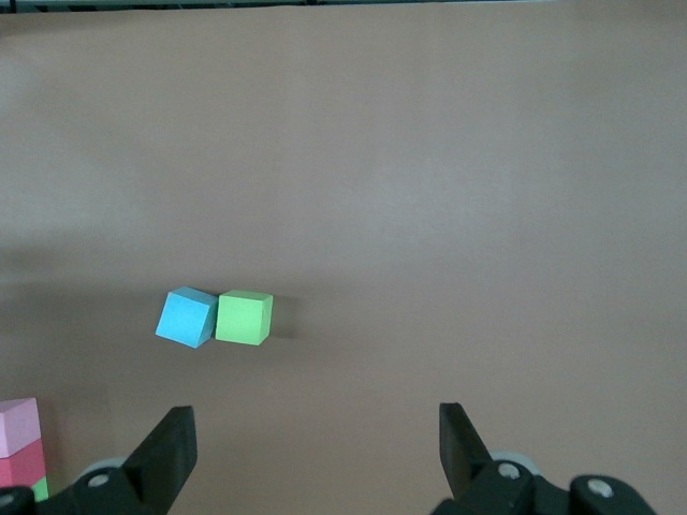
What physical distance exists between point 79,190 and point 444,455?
2.128ft

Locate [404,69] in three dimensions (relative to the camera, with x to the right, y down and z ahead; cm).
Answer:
(8.3, -27.0, 58.8)

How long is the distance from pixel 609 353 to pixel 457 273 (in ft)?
0.831

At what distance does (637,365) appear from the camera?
60.3 centimetres

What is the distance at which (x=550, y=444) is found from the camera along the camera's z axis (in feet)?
2.008

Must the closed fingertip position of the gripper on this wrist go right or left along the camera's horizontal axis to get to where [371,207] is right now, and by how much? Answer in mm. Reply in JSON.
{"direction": "right", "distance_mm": 48}

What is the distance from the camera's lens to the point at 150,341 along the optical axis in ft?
2.011

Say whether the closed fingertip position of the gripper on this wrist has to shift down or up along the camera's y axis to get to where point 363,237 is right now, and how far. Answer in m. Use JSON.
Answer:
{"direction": "up", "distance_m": 0.091}

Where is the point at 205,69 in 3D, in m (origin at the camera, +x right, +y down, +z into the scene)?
(-0.202, -0.273, 0.593)

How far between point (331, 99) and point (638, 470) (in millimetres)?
708

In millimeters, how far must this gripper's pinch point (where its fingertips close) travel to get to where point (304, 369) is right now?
463

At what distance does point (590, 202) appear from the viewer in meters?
0.592

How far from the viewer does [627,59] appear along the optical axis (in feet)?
1.907

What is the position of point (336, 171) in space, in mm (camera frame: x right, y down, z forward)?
(-13, -126, 597)

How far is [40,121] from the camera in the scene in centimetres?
60.0

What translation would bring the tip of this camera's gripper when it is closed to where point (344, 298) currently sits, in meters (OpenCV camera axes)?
(0.008, -0.002, 0.442)

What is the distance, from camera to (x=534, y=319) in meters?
0.603

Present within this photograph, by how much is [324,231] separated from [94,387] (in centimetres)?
41.8

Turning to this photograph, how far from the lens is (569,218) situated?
59.4cm

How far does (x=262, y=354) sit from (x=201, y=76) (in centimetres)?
41.2

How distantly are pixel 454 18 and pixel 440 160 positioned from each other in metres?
0.200

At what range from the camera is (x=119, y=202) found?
0.604 m
